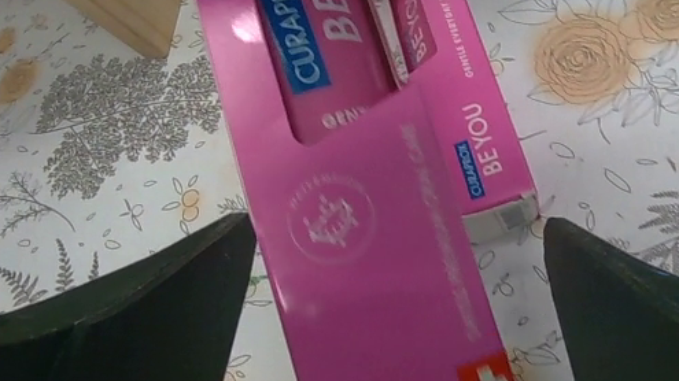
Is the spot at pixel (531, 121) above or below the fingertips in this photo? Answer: above
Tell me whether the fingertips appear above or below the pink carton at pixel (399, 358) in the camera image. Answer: above
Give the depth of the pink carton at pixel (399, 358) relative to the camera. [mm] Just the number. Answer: 91
